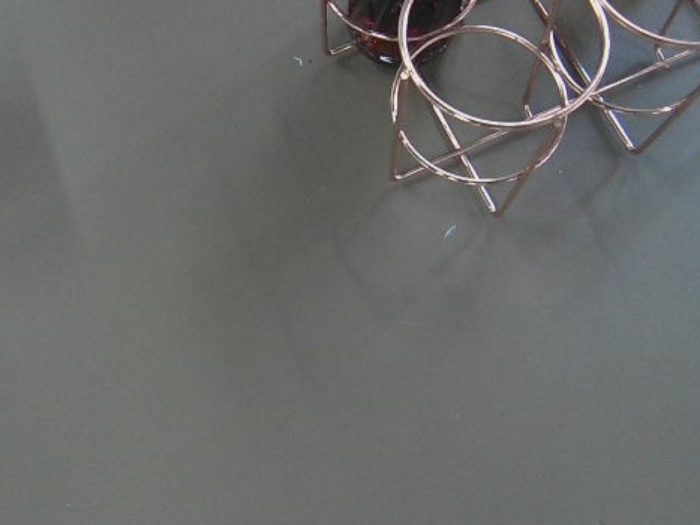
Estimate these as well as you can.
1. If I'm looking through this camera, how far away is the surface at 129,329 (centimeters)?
37.4 cm
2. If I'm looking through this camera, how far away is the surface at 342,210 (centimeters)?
39.4 cm
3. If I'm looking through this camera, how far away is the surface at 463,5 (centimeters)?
38.3 cm
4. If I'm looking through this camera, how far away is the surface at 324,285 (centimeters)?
38.1 cm
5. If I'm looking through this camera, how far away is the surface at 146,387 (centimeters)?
36.5 cm
